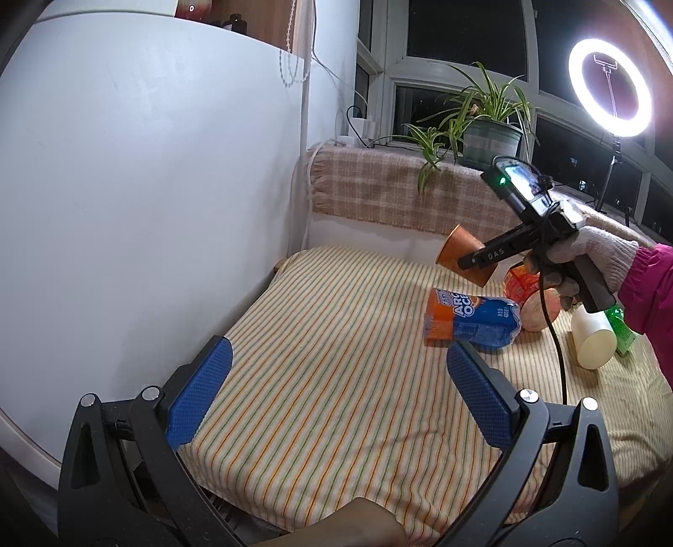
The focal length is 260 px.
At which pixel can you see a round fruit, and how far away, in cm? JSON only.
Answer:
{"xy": [533, 316], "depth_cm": 30.4}

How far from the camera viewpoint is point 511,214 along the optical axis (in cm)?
39.9

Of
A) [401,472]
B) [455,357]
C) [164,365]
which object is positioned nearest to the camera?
[455,357]

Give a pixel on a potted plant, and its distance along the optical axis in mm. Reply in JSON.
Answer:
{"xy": [490, 139], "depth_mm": 431}

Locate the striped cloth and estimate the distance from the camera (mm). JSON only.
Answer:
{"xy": [337, 358], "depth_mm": 281}

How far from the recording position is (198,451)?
0.528ft

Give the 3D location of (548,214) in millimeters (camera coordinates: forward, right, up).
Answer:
(189, 207, 51)

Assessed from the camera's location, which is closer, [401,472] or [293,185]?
[401,472]

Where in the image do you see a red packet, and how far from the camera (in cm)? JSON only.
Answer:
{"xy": [522, 280], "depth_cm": 32.8}

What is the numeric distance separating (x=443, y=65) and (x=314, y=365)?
1.259 meters

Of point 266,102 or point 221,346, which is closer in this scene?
point 221,346

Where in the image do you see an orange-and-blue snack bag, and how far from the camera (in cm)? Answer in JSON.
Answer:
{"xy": [471, 322], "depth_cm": 27.2}

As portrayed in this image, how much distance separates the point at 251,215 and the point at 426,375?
0.346 metres

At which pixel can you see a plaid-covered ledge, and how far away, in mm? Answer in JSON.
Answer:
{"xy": [400, 198], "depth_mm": 465}

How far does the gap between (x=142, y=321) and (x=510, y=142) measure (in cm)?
70.7

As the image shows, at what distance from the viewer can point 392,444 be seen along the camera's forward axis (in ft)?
0.615

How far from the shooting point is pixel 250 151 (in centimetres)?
35.4

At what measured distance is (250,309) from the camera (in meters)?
0.352

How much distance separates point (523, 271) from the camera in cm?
34.0

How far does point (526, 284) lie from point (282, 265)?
1.403 ft

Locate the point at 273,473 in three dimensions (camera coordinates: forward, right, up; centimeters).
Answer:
(15.6, -5.2, -16.9)

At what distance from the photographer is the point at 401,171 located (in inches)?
17.43

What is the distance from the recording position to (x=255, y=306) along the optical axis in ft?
1.178
